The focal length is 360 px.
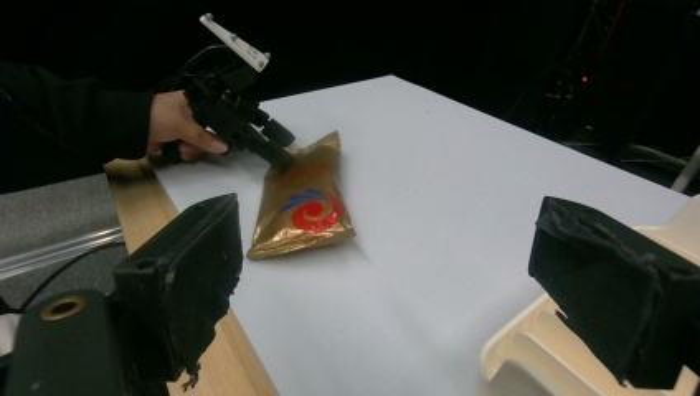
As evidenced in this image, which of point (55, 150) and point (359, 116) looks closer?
point (359, 116)

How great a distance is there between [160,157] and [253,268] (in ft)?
0.786

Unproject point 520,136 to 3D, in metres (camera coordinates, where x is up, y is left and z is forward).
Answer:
(0.094, -0.261, 0.544)

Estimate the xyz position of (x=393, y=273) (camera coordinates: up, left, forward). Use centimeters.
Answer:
(-6.5, -3.8, 31.0)

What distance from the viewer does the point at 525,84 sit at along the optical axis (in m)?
1.523

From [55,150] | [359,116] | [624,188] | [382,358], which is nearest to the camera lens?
[382,358]

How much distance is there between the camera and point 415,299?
0.946ft

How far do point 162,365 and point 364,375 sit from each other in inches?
7.82

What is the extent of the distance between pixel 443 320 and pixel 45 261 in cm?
134.6

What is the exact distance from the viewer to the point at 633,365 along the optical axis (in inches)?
2.50

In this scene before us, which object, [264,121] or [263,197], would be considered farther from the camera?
[264,121]

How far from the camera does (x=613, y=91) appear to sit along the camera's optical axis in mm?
1797

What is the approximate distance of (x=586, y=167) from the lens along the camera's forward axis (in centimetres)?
47.4

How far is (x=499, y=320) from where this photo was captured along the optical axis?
0.274 m

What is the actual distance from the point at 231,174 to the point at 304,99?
0.250 metres

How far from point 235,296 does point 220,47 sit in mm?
250

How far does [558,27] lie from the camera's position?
1370mm

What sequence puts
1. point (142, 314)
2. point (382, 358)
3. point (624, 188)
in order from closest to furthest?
point (142, 314)
point (382, 358)
point (624, 188)

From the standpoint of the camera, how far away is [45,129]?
368mm

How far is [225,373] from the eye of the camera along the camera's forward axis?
0.239m

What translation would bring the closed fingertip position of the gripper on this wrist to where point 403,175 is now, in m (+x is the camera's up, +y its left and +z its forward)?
(0.033, -0.058, 0.328)

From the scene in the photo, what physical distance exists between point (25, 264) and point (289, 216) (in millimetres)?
1250

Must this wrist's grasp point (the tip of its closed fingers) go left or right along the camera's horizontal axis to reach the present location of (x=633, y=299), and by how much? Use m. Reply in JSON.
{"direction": "right", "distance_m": 0.041}

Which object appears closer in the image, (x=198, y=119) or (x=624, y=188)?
(x=198, y=119)

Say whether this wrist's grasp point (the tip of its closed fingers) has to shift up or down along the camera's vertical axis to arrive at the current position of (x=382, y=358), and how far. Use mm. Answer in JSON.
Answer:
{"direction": "down", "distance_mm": 105}

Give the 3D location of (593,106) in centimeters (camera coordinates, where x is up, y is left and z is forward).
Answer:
(48.0, -128.4, 187.4)

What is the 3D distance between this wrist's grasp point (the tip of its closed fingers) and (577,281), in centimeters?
5.5
